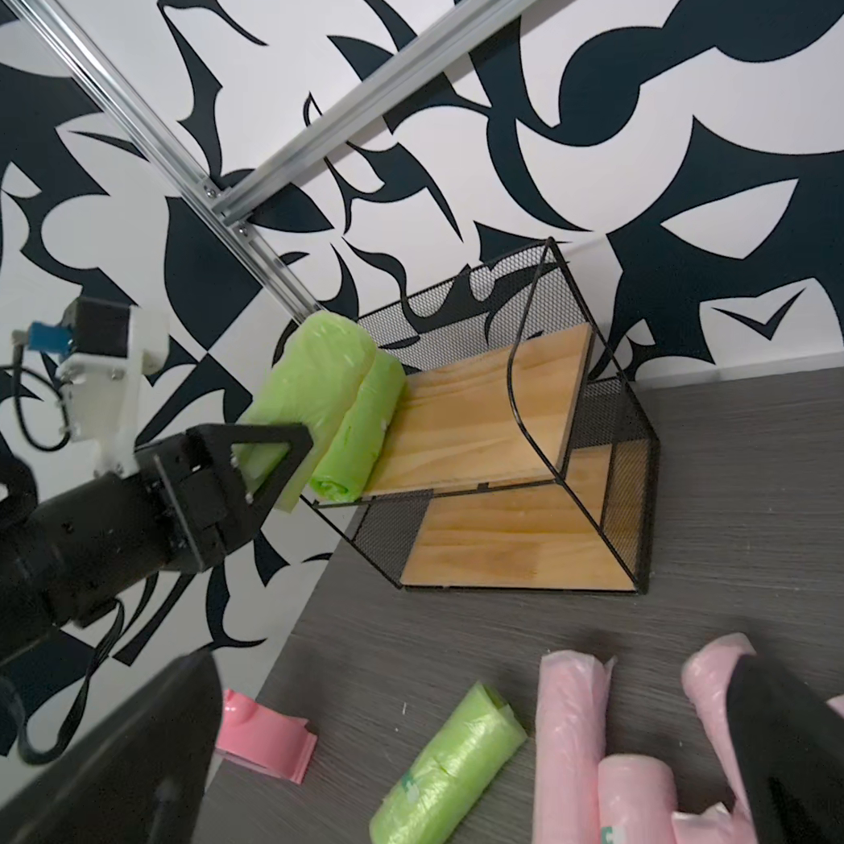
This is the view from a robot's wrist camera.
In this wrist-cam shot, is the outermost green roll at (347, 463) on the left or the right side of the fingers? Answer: Left.
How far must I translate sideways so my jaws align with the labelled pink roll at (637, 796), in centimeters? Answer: Right 9.5 cm.
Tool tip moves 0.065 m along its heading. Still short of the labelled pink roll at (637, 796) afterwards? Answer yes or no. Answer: Yes.
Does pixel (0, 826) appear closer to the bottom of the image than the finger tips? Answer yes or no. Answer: Yes.
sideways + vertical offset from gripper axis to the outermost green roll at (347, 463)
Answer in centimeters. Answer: Left 12.6 cm / down 20.0 cm.
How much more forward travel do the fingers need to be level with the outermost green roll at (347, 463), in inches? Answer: Approximately 13.4 in.
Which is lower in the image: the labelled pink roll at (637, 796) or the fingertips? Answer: The labelled pink roll at (637, 796).
